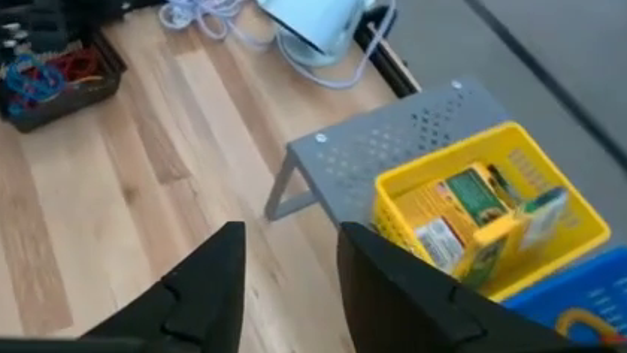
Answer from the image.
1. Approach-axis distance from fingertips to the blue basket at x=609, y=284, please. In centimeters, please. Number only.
21.1
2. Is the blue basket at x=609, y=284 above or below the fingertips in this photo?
below
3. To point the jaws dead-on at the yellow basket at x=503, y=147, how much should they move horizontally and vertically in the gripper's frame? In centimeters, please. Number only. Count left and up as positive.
-20.9, -8.1
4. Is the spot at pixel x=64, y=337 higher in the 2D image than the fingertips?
no
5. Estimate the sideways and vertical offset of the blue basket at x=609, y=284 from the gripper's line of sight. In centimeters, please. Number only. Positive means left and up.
-26.4, -16.2
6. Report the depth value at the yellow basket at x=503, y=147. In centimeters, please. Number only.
41.3
